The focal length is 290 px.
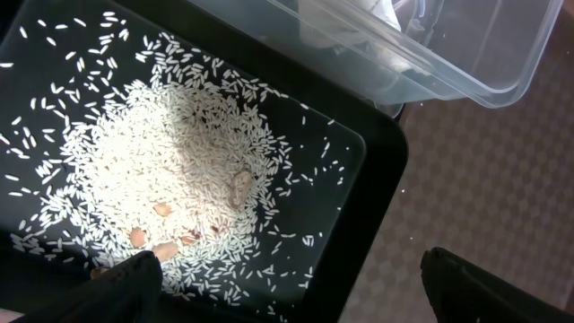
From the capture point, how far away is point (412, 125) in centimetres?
24.8

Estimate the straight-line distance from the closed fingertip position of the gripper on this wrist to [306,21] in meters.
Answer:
0.113

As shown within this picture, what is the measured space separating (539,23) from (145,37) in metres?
0.227

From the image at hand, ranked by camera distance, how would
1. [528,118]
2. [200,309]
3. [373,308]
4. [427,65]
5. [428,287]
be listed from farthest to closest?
1. [528,118]
2. [373,308]
3. [200,309]
4. [427,65]
5. [428,287]

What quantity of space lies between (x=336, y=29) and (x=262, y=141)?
0.101 m

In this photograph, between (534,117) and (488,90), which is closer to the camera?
(488,90)

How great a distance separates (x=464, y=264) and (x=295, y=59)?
0.171m

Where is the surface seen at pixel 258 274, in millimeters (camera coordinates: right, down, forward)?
(-23, 86, 221)

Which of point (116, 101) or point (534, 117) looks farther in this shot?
point (534, 117)

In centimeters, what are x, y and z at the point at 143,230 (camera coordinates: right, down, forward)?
(-9.9, 4.6, 19.6)

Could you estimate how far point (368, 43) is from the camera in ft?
0.449

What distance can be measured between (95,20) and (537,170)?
1.322 feet

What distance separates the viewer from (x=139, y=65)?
191 mm

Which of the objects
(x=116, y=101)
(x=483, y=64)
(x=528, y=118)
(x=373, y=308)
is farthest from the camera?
(x=528, y=118)

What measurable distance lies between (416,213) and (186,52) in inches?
8.86

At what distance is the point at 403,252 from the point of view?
254 mm

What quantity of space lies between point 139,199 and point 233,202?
6.3 cm

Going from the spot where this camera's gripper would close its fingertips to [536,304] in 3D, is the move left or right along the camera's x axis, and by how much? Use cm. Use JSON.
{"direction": "right", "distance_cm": 5.2}

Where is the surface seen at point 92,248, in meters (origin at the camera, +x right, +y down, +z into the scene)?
(-0.129, 0.056, 0.190)

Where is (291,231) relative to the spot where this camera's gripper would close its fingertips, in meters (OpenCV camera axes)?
(0.003, 0.020, 0.130)

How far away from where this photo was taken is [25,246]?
18.1 cm

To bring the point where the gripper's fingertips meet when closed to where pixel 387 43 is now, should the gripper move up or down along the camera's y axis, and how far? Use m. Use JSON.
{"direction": "up", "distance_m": 0.087}

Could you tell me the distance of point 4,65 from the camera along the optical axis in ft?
0.567

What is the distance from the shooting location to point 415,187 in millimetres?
253

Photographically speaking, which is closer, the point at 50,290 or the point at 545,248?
the point at 50,290

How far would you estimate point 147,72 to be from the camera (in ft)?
0.630

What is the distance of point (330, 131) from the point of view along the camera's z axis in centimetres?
22.9
